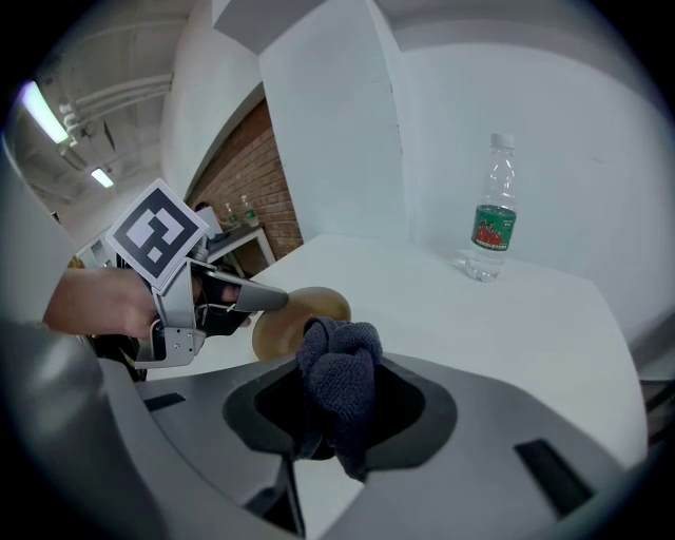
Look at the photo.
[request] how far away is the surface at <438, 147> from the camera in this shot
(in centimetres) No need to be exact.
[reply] ~24 centimetres.
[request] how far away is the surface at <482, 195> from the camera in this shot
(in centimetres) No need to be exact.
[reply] ~25 centimetres.
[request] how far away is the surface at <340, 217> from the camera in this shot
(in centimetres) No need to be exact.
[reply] ~47 centimetres.
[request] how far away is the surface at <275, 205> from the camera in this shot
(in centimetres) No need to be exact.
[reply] ~93 centimetres.
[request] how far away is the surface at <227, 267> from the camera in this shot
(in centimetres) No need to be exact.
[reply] ~219 centimetres.
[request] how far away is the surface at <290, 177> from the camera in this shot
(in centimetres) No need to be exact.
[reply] ~50 centimetres.
